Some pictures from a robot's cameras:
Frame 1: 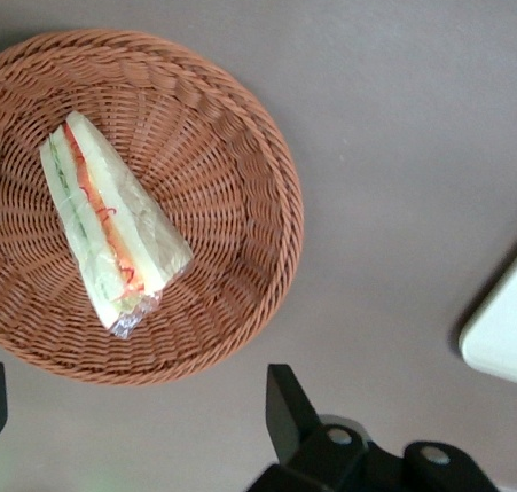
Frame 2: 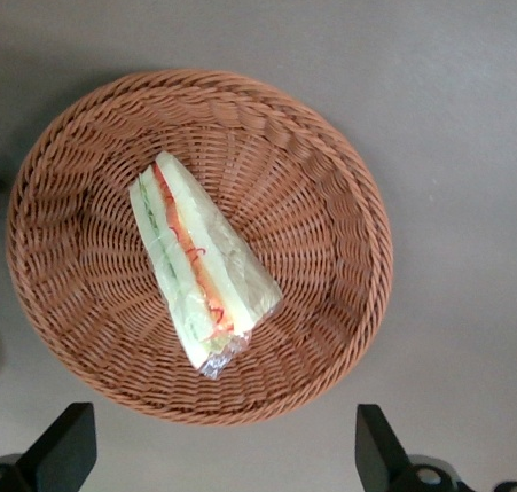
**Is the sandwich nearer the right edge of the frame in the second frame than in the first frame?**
yes

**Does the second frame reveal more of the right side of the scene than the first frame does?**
no

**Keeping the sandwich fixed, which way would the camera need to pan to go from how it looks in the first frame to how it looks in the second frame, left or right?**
left

